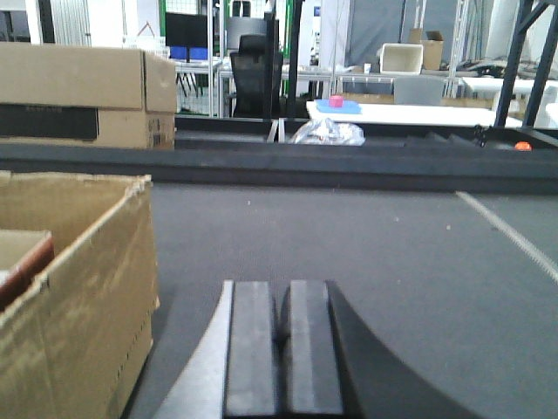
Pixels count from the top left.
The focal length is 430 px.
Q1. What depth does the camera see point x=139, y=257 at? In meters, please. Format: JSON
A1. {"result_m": 0.412}

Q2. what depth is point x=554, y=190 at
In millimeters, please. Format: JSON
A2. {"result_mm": 1041}

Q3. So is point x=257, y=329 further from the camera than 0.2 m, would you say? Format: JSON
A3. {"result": false}

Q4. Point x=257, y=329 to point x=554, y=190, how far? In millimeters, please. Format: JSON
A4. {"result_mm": 1158}

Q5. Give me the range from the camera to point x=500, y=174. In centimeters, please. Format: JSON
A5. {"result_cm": 102.4}

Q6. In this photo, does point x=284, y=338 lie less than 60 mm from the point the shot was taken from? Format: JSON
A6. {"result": false}

